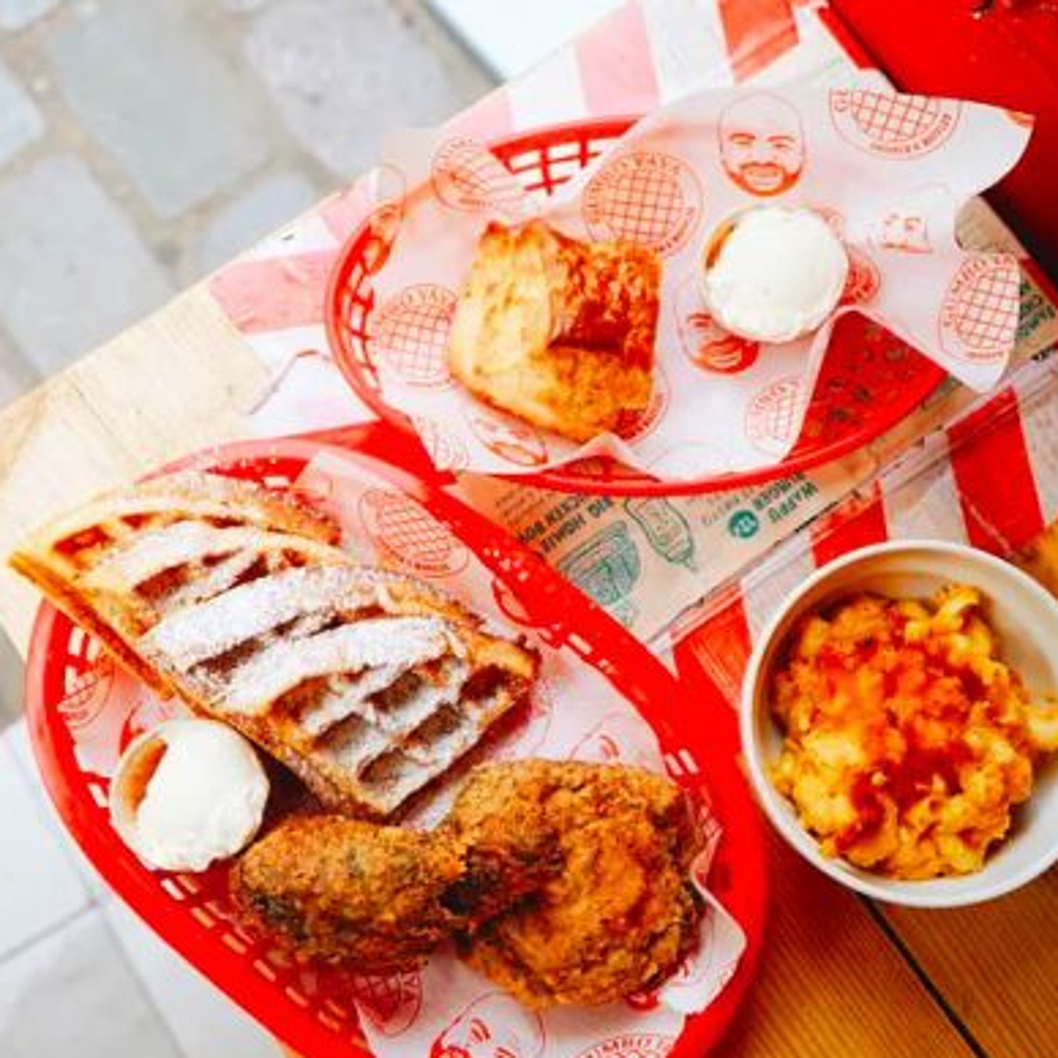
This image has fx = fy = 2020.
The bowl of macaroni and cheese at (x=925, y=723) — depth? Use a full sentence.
The bowl of macaroni and cheese at (x=925, y=723) appears at a camera distance of 62.6 cm.
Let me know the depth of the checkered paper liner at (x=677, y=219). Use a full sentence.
In camera coordinates, the checkered paper liner at (x=677, y=219) has a depth of 68.8 cm.
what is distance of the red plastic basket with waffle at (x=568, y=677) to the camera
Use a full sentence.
The camera is separated from the red plastic basket with waffle at (x=568, y=677) by 66.4 cm.
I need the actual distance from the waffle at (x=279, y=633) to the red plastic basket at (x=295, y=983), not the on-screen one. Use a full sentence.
The straight-line distance between the waffle at (x=279, y=633) and the red plastic basket at (x=295, y=983) is 11.1 cm.
